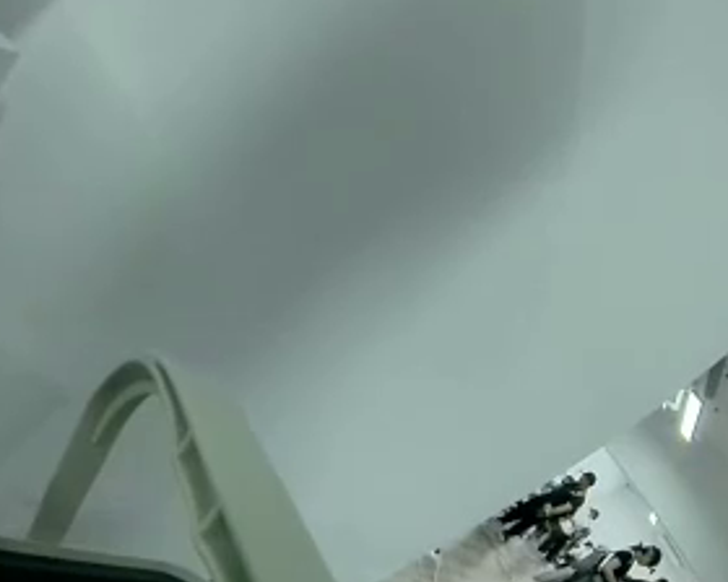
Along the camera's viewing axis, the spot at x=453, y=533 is 740 mm out.
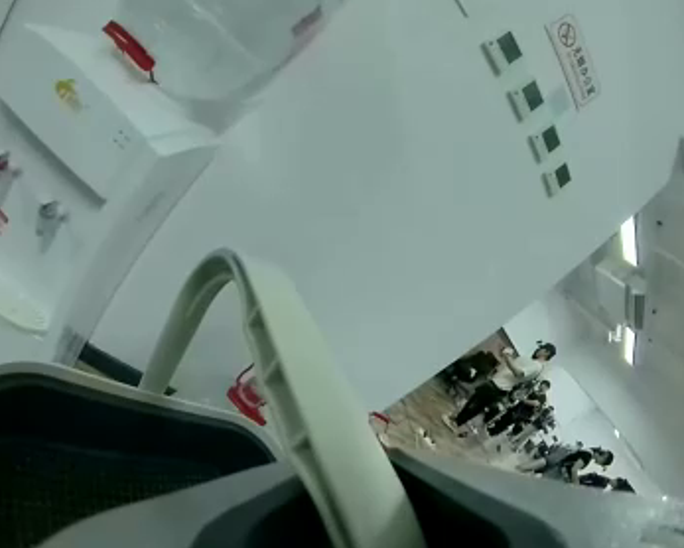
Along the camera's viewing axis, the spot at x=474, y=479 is 69 mm out.
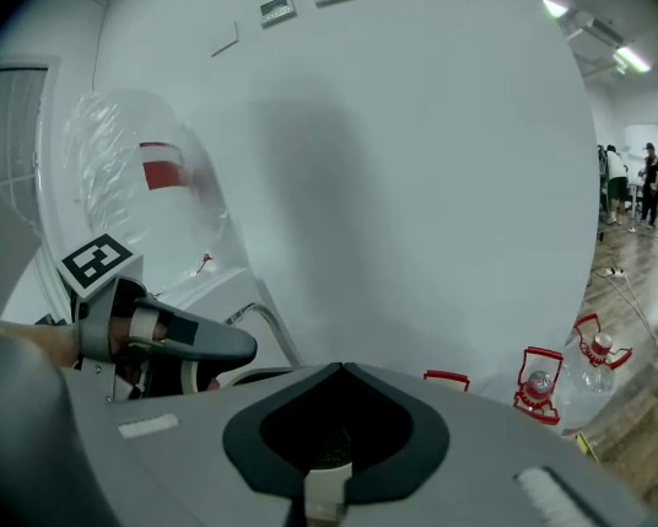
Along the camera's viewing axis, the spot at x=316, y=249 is 415 mm out.
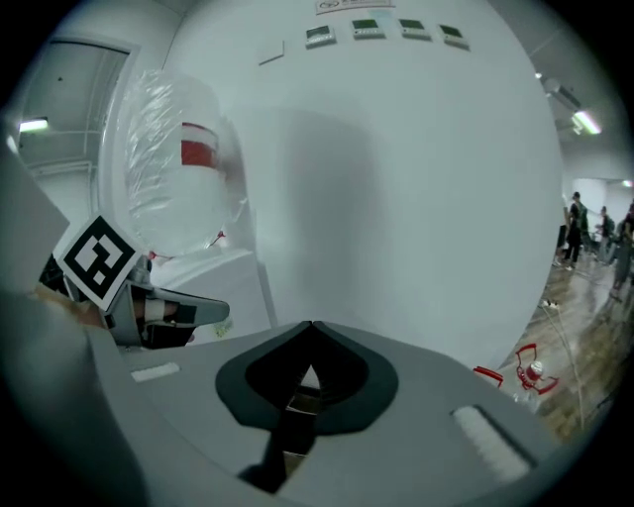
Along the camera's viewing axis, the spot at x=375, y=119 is 242 mm out.
